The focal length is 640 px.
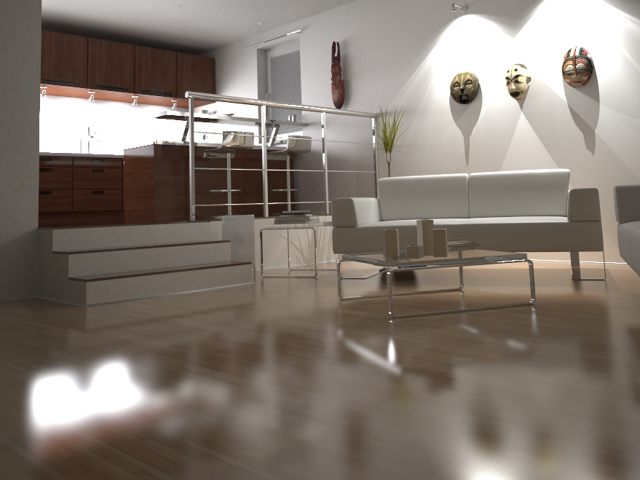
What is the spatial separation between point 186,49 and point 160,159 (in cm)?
303

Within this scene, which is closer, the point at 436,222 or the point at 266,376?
the point at 266,376

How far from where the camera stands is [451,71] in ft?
19.6

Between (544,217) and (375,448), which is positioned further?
(544,217)

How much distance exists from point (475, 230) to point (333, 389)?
8.36ft

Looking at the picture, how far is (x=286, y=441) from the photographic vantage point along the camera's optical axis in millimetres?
1515

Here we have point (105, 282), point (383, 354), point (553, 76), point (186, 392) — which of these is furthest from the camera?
point (553, 76)

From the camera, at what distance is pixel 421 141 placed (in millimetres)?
6290

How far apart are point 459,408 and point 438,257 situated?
156 cm

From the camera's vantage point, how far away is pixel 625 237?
2995mm

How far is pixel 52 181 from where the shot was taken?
7292mm

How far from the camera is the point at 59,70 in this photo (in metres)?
7.27

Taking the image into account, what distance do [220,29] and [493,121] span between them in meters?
3.85

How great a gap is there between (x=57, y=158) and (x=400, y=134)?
3949mm

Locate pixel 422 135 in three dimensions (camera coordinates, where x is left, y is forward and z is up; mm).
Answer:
(-1025, 6272, 1032)

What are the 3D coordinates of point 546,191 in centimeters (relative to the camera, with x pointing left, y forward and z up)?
(-165, 463, 35)

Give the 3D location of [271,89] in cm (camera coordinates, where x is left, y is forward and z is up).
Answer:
(63, 813, 195)

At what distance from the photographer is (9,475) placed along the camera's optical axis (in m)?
1.39

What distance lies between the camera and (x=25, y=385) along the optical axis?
2.09 meters

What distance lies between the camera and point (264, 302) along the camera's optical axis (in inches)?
145

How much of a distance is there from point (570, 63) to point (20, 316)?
4.37m

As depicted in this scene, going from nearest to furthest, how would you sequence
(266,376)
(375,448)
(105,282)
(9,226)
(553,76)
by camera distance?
(375,448) < (266,376) < (105,282) < (9,226) < (553,76)

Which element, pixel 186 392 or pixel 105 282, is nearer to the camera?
pixel 186 392
